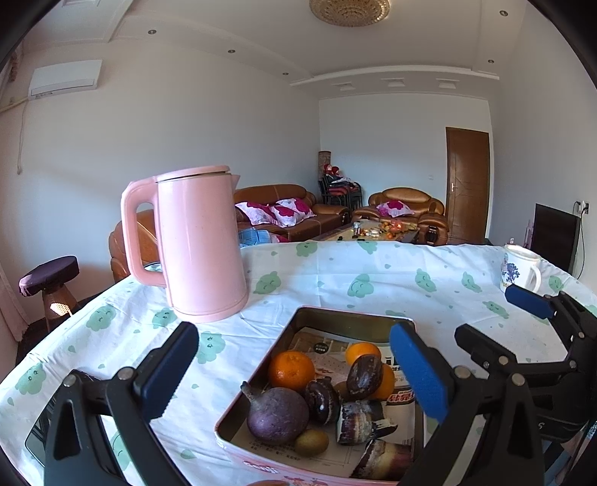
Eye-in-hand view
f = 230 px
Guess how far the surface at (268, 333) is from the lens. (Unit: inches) That's 11.8in.
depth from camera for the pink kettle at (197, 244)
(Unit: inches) That's 12.2in.
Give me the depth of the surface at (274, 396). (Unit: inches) Depth: 5.8in.
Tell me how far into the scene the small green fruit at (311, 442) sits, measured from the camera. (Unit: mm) 127mm.
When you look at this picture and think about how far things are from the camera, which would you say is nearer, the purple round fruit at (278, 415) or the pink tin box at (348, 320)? The nearer one is the purple round fruit.
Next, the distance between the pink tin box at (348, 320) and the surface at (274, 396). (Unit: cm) The distance is about 15.0cm.
